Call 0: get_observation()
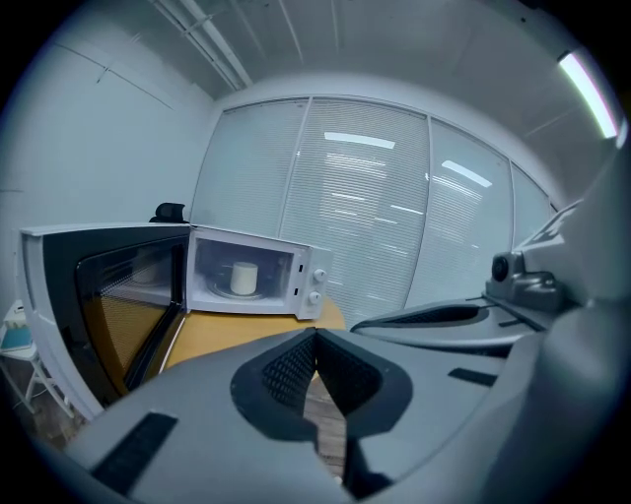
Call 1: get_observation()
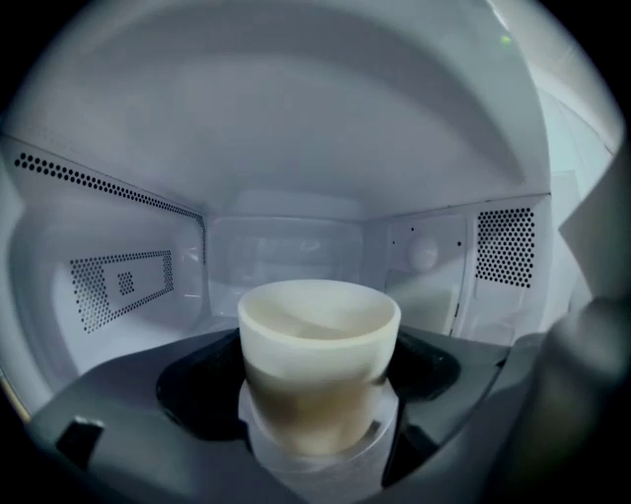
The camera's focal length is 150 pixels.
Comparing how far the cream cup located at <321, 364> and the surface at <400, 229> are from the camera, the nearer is the cream cup located at <321, 364>.
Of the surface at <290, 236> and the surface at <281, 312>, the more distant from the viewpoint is the surface at <290, 236>.
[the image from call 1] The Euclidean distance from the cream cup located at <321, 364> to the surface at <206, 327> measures 22.8 centimetres.
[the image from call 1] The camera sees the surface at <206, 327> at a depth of 18.3 centimetres.
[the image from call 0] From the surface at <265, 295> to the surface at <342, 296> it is 74.9 centimetres.
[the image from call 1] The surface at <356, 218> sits 23.9 centimetres from the camera.
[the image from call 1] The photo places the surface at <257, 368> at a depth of 5.6 centimetres.
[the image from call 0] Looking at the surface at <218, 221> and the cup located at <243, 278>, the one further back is the surface at <218, 221>.
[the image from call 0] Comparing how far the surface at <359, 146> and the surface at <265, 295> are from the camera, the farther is the surface at <359, 146>.
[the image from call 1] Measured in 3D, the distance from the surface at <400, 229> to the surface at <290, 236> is 17.3 centimetres.
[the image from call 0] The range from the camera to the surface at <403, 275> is 103.0 centimetres.
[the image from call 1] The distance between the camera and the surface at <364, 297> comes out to 8.9 centimetres.
